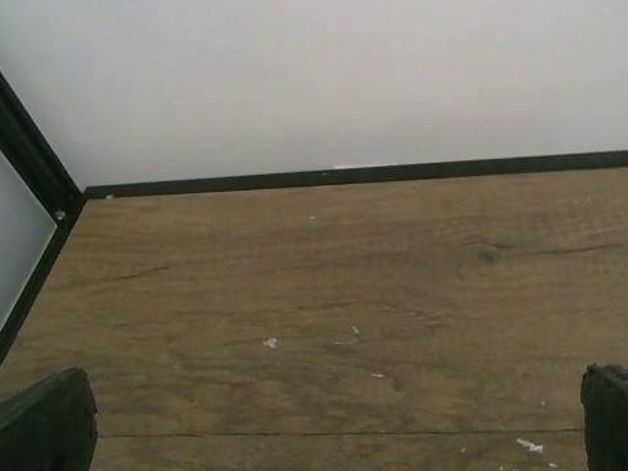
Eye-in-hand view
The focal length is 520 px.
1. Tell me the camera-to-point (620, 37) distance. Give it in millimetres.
395 mm
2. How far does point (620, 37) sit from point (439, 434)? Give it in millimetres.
335 mm
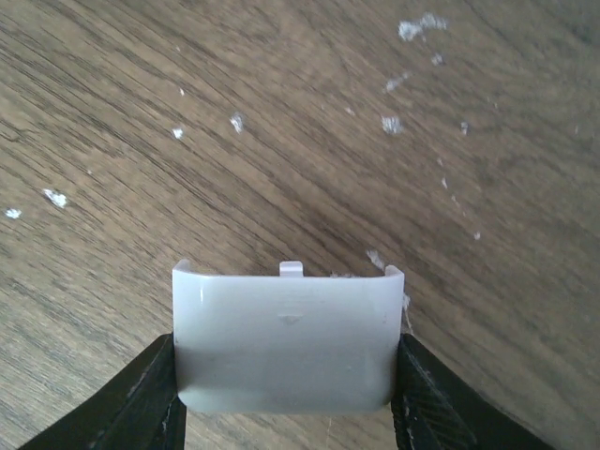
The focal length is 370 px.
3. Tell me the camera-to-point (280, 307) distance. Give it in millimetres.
79 mm
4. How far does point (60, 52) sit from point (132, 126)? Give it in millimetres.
43 mm
